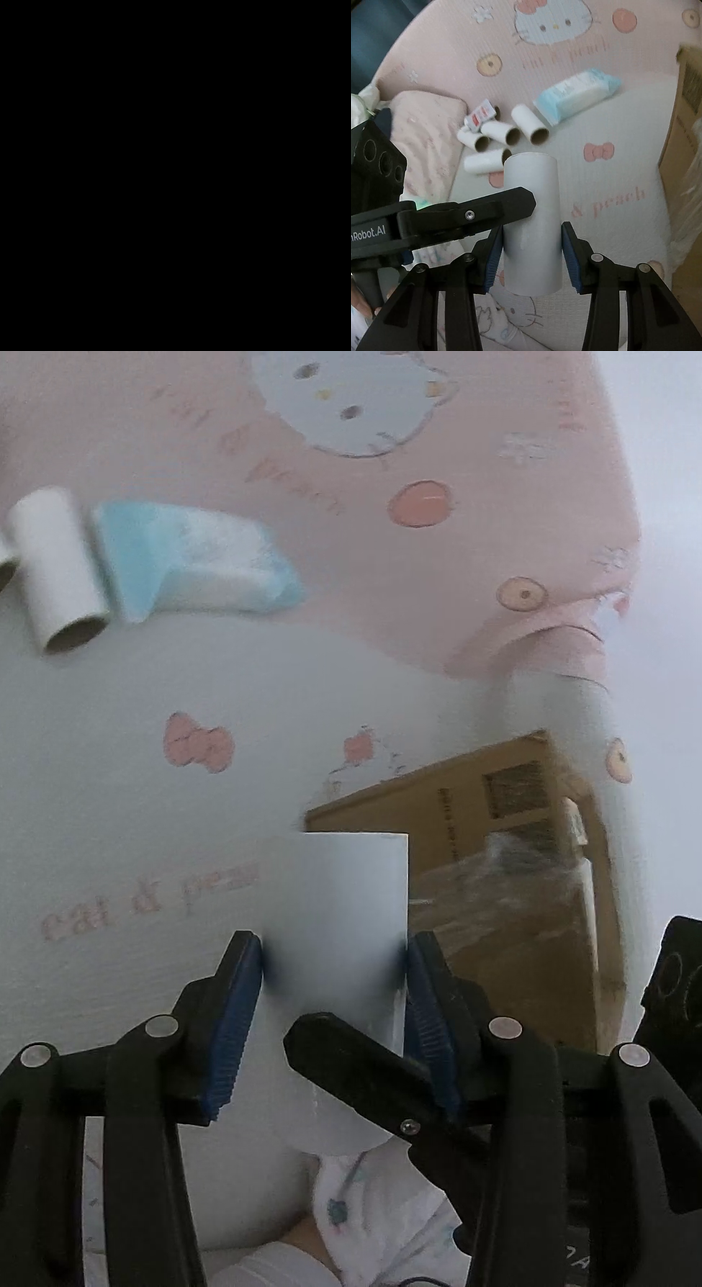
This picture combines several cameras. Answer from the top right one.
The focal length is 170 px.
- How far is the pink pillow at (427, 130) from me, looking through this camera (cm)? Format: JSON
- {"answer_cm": 39.9}
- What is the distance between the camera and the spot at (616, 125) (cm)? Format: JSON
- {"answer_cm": 26.2}
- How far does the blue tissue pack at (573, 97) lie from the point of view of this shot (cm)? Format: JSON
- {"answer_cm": 29.1}
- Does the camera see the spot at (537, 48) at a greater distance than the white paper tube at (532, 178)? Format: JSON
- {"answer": true}
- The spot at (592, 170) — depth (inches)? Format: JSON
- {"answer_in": 9.8}
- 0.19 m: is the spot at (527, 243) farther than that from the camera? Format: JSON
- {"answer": false}
